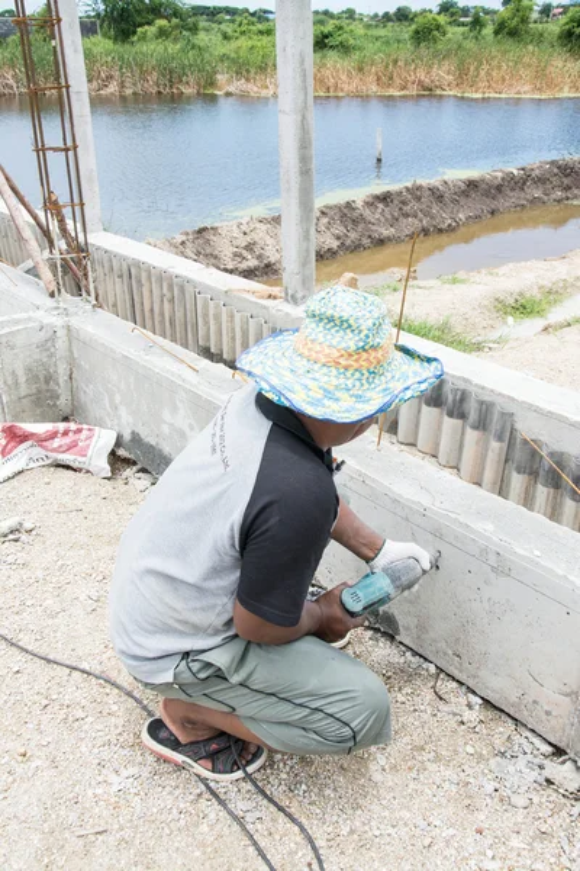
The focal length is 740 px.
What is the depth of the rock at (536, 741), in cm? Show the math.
Opposite edges: (517, 727), (552, 755)
True span ≈ 15.2 cm
Span in pixels = √((552 - 517)² + (755 - 727)²) = 45 px
Depth = focal length × true span / span in pixels = 740 × 15.2 / 45 = 250.0 cm
